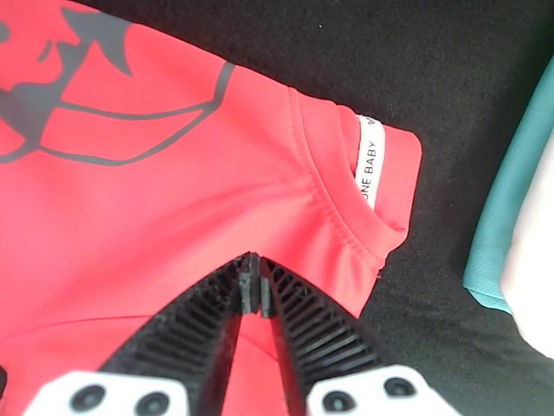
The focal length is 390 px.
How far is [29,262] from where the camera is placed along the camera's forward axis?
0.167m

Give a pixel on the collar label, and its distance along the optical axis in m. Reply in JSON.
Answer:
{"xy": [370, 160], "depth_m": 0.163}

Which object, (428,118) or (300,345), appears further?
(428,118)

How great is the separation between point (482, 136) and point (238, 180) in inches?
4.68

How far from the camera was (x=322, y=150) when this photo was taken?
0.163 metres

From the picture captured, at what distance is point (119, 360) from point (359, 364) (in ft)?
0.169

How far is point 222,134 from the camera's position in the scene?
0.550 ft

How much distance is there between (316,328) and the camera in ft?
0.314

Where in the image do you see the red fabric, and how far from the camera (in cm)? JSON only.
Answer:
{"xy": [174, 200], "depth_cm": 17.0}

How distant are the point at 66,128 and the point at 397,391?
15.5 centimetres

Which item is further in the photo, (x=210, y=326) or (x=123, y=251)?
(x=123, y=251)

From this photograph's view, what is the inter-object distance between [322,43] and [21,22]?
12.5cm

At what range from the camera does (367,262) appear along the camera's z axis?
0.167 m

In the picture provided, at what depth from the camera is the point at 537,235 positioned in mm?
155

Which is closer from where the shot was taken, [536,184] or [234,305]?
[234,305]

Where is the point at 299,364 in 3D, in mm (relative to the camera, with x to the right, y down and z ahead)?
(6, 35, 86)

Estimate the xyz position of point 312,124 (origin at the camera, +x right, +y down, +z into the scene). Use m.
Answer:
(0.017, -0.032, 0.162)

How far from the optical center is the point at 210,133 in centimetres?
16.8

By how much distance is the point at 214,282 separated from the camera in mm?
114
